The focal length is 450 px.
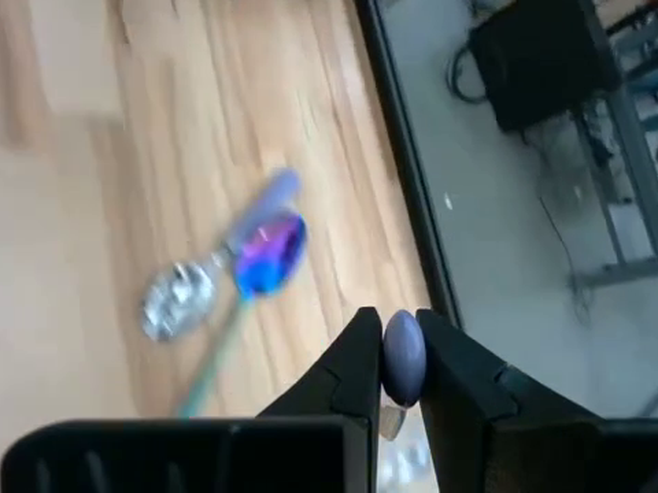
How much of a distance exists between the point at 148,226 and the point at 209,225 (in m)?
0.040

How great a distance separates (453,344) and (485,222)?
6.899 ft

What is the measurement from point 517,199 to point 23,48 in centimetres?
232.9

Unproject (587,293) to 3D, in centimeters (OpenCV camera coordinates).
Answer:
(155.1, 28.3, 253.8)

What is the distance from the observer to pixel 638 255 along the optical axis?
2.433 metres

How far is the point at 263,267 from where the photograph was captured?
0.313 meters

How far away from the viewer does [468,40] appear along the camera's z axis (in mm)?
2323

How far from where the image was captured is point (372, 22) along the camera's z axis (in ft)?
1.518

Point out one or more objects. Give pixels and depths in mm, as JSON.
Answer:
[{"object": "lavender-handled spoon", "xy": [402, 355], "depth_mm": 83}]

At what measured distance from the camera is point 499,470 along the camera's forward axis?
0.193 feet

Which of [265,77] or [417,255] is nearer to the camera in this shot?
[265,77]

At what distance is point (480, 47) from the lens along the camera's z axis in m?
2.186

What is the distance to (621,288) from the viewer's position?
112.83 inches

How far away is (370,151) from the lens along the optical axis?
0.435 meters

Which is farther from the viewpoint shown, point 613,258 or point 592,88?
point 613,258

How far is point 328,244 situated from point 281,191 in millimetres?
59

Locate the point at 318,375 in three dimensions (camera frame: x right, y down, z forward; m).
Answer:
(-0.001, 0.020, 0.070)

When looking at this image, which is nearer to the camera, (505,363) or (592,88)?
(505,363)
